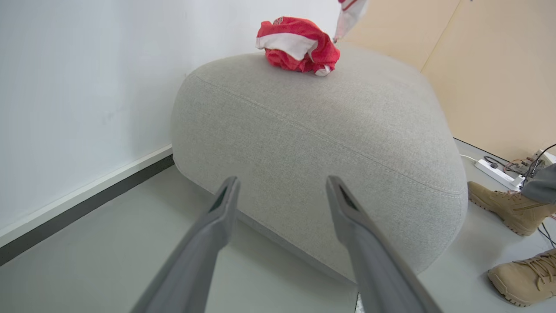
Prompt: Give me the depth of the crumpled garment located at x=299, y=43.
Response: 0.351 metres

Prompt: Please determine how far apart the crumpled garment located at x=299, y=43 and the spot at pixel x=264, y=151 are.
Response: 0.191 metres

Prompt: distance from camera to the spot at pixel x=426, y=124?
Response: 0.376 metres

Prompt: From the camera's viewpoint, is the spot at pixel x=414, y=97 closer in than the spot at pixel x=425, y=242? (yes/no)
Response: No

Prompt: Tell me which of the spot at pixel x=309, y=130 and the spot at pixel x=417, y=93 is more distant from the lens.
Response: The spot at pixel x=417, y=93

